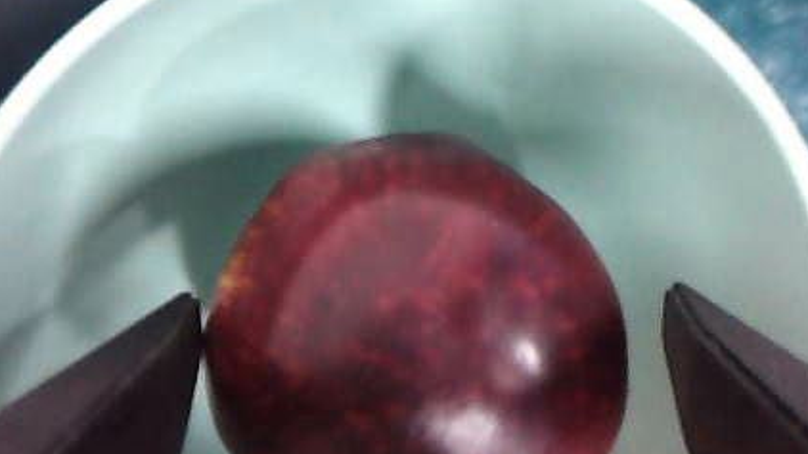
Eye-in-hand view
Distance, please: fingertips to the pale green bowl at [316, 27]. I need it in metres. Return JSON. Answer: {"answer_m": 0.048}
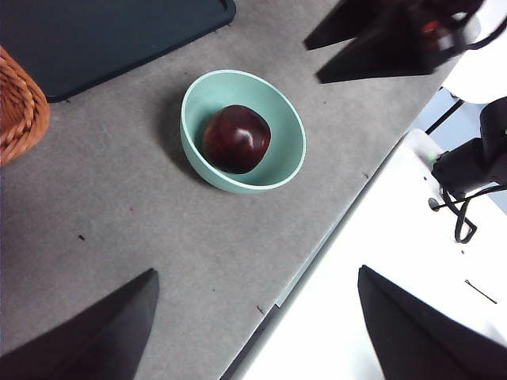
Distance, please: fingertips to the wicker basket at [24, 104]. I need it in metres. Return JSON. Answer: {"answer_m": 0.211}
